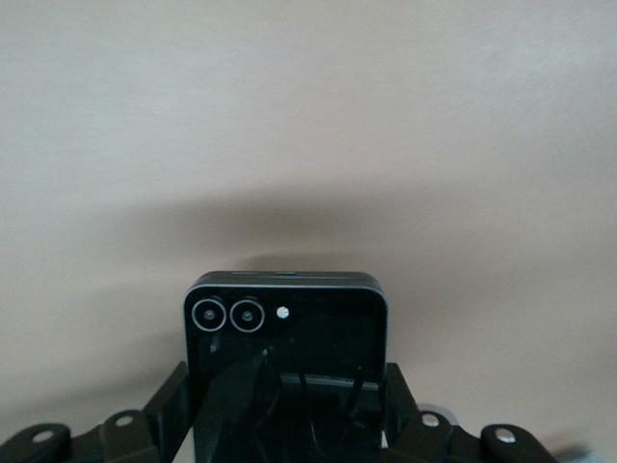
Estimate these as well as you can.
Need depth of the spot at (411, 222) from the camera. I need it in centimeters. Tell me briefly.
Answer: 21.6 cm, roughly.
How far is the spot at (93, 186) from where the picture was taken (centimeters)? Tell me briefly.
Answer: Looks like 17.5 cm.
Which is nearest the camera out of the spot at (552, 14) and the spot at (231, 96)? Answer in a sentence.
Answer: The spot at (231, 96) is closer.
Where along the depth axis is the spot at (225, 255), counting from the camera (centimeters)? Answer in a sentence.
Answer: I'd say 19.6 cm.
